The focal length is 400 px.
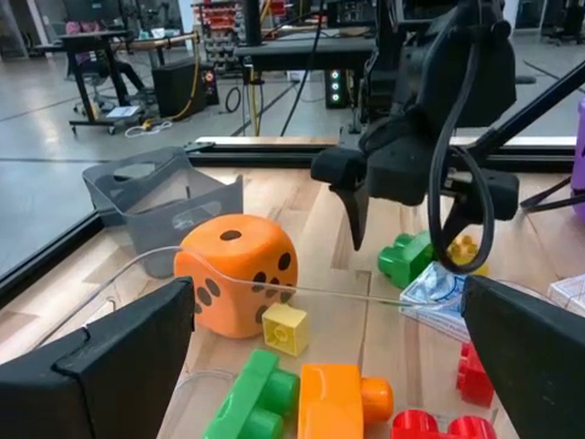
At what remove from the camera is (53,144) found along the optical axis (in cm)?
387.3

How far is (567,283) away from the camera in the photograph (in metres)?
0.342

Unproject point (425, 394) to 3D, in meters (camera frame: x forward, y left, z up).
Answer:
(0.274, -0.094, -0.123)

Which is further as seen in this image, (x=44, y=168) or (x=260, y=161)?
(x=44, y=168)

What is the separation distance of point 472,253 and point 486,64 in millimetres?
210

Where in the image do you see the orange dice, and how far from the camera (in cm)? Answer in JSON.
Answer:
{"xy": [233, 271], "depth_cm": 30.3}

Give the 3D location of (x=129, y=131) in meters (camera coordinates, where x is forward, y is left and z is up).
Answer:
(4.047, 1.666, 0.904)

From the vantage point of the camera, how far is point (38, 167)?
333.4 cm

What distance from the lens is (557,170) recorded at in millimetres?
578

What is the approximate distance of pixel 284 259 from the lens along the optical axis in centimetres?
33.8

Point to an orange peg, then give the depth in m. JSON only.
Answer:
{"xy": [330, 396], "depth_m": 0.236}

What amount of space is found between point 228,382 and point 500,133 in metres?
0.531

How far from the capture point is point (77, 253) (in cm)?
48.4

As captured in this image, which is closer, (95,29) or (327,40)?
(327,40)

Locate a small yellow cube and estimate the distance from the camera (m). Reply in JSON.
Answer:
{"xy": [282, 328], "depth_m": 0.307}

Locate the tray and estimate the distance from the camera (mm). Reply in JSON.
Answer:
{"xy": [131, 224], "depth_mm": 394}

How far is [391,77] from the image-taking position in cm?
55.2

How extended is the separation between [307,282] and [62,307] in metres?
0.246

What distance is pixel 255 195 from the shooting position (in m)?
0.590

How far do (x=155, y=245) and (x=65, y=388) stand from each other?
37.0 cm

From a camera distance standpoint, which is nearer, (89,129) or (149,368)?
(149,368)
